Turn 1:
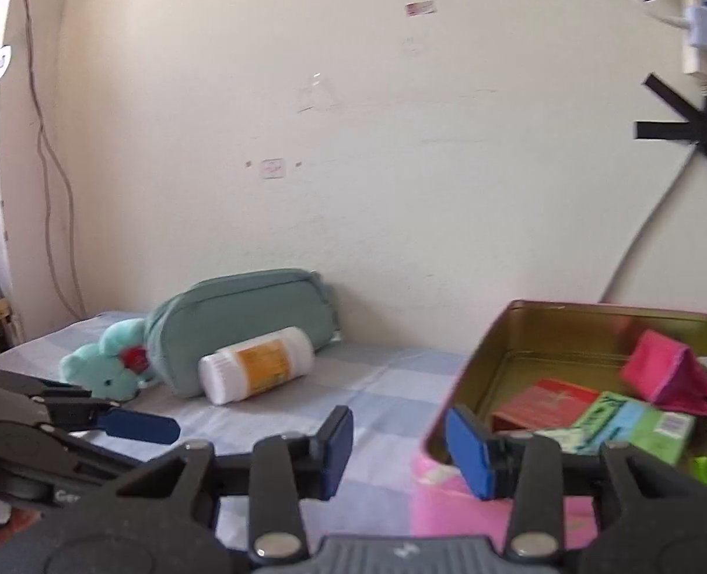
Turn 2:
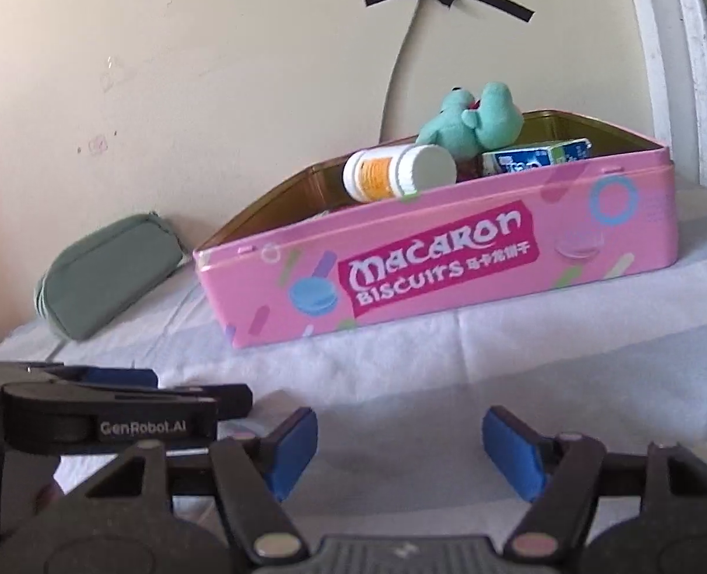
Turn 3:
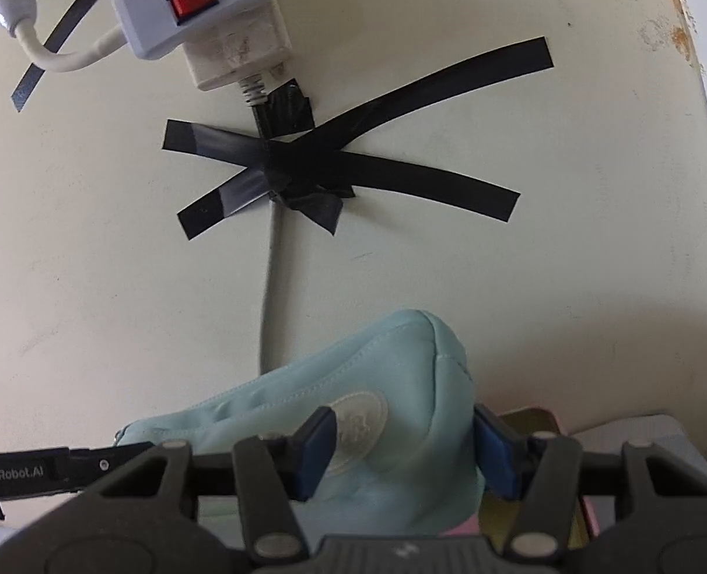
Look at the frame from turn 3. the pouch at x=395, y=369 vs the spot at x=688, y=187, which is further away spot at x=688, y=187
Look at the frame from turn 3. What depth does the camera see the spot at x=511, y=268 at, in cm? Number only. 24.2
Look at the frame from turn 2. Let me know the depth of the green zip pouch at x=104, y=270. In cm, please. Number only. 47.5
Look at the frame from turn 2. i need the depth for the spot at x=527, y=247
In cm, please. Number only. 21.9
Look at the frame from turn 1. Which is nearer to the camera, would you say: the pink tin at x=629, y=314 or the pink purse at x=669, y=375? pink purse
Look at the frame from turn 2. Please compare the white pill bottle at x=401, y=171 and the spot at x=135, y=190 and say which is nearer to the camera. white pill bottle at x=401, y=171
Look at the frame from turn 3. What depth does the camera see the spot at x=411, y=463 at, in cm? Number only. 11.4
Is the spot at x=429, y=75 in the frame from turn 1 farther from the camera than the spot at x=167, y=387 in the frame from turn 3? Yes
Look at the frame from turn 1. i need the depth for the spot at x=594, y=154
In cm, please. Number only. 36.5
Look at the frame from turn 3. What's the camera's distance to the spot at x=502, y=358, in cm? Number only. 26.5
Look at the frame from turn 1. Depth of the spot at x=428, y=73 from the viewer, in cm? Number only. 41.3
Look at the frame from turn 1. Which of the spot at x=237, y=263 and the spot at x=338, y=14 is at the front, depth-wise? spot at x=338, y=14
